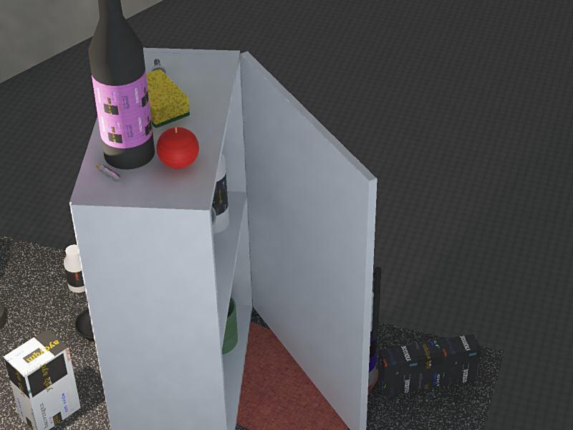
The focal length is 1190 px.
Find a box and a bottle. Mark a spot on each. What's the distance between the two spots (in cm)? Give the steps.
Box: at (428, 365), depth ~ 217.6 cm
Bottle: at (74, 269), depth ~ 238.2 cm
Offset across the image ~ 70.2 cm
Depth offset = 238.2 - 217.6 = 20.6 cm
Distance = sqrt(offset across the image**2 + depth offset**2) = sqrt(70.2**2 + 20.6**2) = 73.2 cm
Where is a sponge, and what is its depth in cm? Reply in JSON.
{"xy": [165, 99], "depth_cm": 182.7}
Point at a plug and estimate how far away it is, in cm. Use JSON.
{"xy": [109, 173], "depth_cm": 173.7}
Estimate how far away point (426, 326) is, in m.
3.547
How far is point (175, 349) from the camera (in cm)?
188.9
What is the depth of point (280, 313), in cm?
225.6
